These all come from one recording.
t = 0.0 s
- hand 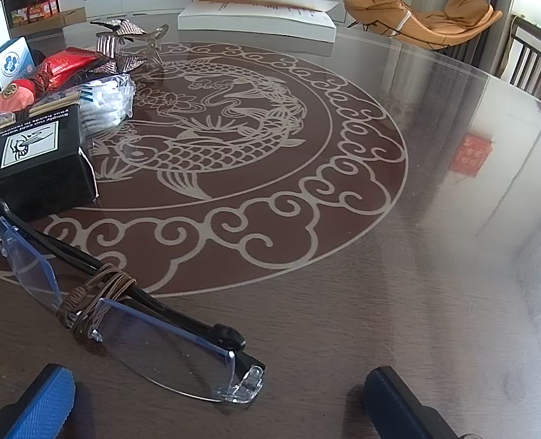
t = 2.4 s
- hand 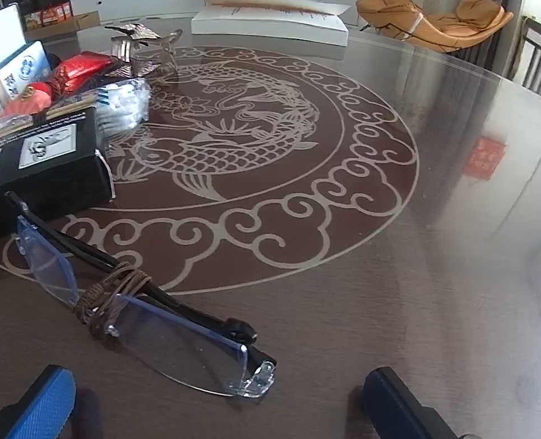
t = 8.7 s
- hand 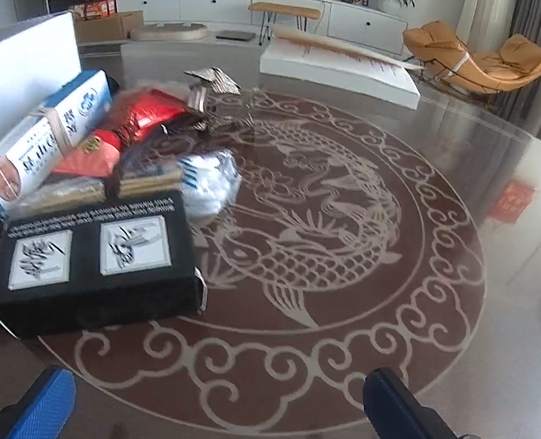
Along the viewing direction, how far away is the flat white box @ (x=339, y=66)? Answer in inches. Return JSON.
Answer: {"answer_in": 15.7}
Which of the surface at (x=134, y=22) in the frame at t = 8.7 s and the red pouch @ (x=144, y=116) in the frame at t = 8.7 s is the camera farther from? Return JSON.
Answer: {"answer": "surface at (x=134, y=22) in the frame at t = 8.7 s"}
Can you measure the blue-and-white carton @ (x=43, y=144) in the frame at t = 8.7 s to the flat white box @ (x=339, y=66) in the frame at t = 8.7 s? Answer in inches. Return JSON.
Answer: {"answer_in": 13.6}
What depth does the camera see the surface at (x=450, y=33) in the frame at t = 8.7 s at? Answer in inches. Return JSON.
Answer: {"answer_in": 67.9}
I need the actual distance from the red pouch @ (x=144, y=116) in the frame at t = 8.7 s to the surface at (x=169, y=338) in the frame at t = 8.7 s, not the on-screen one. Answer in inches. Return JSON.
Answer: {"answer_in": 6.3}
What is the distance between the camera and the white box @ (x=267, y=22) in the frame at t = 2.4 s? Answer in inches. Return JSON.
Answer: {"answer_in": 15.4}
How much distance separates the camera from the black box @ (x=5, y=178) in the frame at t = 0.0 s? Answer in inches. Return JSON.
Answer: {"answer_in": 4.7}
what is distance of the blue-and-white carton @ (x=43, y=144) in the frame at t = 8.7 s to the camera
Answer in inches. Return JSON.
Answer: {"answer_in": 7.8}
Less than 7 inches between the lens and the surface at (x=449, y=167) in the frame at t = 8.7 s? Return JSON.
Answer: {"answer": false}
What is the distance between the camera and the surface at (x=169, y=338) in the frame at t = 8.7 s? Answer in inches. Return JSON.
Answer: {"answer_in": 5.8}
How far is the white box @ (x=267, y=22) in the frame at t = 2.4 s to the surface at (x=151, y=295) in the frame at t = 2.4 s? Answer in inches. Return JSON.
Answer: {"answer_in": 15.7}
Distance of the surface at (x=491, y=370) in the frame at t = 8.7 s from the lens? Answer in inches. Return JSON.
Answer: {"answer_in": 6.1}
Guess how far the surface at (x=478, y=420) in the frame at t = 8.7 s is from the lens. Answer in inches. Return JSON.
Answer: {"answer_in": 5.2}
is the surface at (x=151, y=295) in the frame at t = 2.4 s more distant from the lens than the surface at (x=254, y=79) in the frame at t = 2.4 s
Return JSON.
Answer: {"answer": false}
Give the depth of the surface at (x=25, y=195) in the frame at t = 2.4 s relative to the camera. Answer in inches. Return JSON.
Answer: {"answer_in": 5.3}
